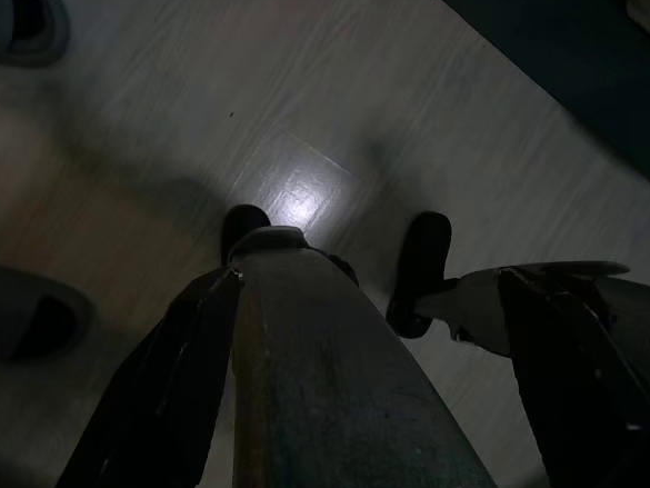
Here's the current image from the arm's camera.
[request] Q: distance between the spot at pixel (547, 298) and the pale wood floor at (311, 90)? Reply in plain English.
[reply] The distance is about 20.8 inches.
[request] What's the z-distance of the spot at pixel (62, 51) from the camera? Reply in plain English.
[reply] Roughly 19.6 inches from the viewpoint.
[request] For this image, determine the depth of the pale wood floor at (311, 90). Reply in plain English.
[reply] About 22.5 inches from the camera.
[request] How far from the camera would you say the spot at pixel (177, 130) is? Reply in plain English.
[reply] It's 21.2 inches away.
[request] how far apart the spot at pixel (40, 404) and the spot at pixel (177, 130)
Reply in plain English.
[reply] That's roughly 14.1 inches.
[request] What distance separates the spot at pixel (249, 81) from the spot at pixel (185, 291)? Reply in plain English.
[reply] It comes to 20.0 inches.
